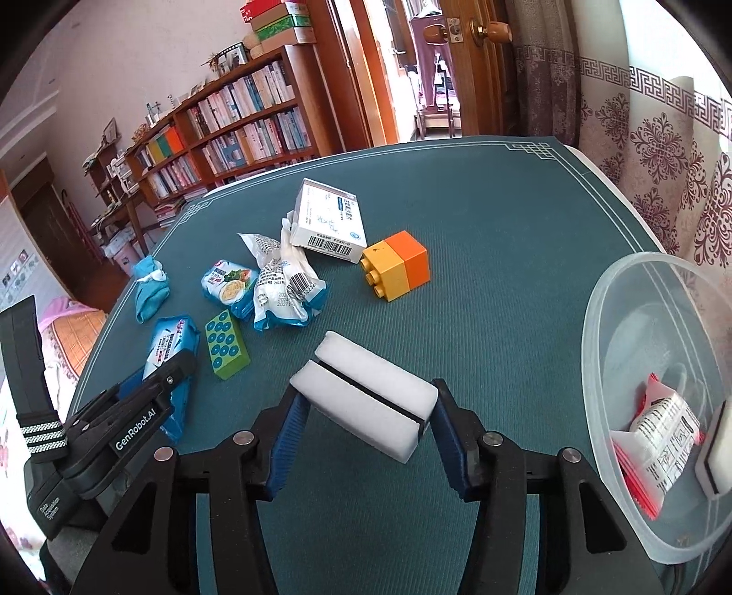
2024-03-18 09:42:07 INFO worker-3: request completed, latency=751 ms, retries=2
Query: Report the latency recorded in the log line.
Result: The recorded latency is 751 ms.
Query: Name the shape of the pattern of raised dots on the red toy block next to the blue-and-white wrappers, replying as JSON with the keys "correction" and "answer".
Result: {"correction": "The toy block next to the blue-and-white wrappers is green, not red.", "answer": "rows of round blue-marked dots"}
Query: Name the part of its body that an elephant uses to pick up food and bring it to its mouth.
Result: An elephant uses its trunk to pick up food.
Query: What's the camera's distance to pixel column 140, row 313?
Result: 26.9 centimetres
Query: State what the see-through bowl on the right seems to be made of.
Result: Clear plastic
Query: For this image, is the camera closer to pixel column 557, row 391 or not, when compared with the white sponge located at column 366, row 396? (yes/no)
Result: no
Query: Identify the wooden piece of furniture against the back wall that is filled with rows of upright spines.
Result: It is a bookshelf.
